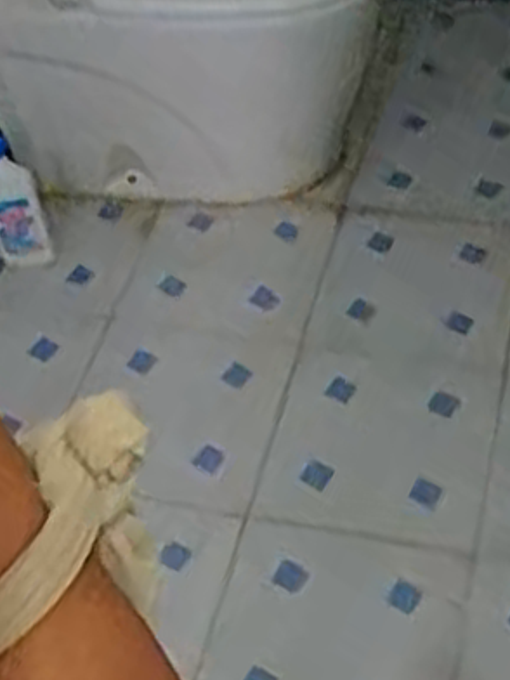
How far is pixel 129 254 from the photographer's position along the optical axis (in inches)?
76.58

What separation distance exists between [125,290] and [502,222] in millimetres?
598

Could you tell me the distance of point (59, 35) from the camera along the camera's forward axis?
1797 mm

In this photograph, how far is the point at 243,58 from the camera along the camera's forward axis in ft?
6.418

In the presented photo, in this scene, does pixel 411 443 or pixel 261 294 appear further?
pixel 261 294

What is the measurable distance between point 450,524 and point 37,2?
934 mm

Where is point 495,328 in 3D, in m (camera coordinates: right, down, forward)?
(0.350, -0.017, 1.765)

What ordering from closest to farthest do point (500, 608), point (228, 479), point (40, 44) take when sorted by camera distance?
point (500, 608), point (228, 479), point (40, 44)

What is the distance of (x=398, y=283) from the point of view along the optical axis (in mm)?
1835

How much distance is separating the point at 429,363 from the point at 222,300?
1.087 feet

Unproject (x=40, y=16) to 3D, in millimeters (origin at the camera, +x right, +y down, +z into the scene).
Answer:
(-309, -468, 1774)

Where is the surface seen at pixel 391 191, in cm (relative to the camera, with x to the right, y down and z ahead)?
(21.8, -23.8, 194.6)

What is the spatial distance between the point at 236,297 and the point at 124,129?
0.311 metres

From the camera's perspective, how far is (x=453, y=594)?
58.71 inches

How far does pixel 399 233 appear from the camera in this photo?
1883mm

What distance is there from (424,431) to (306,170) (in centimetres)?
51.9

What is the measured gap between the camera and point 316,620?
1.504m

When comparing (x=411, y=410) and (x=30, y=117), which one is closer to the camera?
(x=411, y=410)

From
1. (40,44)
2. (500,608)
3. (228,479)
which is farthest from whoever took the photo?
(40,44)

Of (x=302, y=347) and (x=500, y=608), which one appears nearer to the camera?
(x=500, y=608)

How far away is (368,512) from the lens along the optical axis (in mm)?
1592

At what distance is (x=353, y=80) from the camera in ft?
6.459

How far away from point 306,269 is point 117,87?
1.290ft
